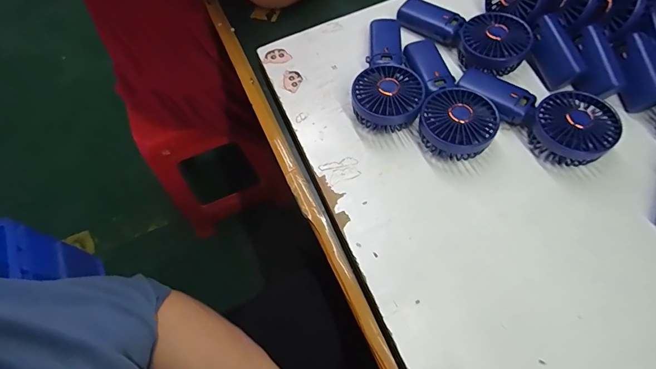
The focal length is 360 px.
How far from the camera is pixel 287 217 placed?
3.779 ft

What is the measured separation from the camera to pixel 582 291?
1.224 ft

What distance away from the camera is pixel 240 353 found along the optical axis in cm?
30.1

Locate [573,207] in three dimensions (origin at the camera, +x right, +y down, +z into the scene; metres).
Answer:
(0.280, 0.026, 0.409)

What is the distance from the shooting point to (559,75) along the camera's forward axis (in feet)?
1.488

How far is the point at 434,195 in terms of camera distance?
41.8cm

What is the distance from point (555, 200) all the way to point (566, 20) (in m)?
0.239

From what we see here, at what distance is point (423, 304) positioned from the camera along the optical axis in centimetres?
36.6

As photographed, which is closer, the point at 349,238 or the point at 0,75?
the point at 349,238

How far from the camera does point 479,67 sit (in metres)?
0.465

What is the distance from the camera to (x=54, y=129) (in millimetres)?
1776

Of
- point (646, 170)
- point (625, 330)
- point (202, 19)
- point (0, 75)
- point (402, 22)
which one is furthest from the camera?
point (0, 75)

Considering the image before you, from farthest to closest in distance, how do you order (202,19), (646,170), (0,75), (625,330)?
(0,75) → (202,19) → (646,170) → (625,330)

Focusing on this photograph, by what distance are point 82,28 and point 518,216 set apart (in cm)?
224.5

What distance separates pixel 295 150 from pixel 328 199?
0.091m

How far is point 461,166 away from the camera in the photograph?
43.1 cm

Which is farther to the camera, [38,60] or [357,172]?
[38,60]

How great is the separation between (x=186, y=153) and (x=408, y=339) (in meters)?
0.727

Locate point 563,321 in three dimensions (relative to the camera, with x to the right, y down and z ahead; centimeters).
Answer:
(23.4, 13.7, 35.8)

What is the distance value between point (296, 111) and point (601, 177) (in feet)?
1.232

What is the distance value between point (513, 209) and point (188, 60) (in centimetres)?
64.8

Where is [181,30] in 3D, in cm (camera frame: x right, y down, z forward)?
(-27.3, -28.7, 67.0)

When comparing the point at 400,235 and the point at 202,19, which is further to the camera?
the point at 202,19
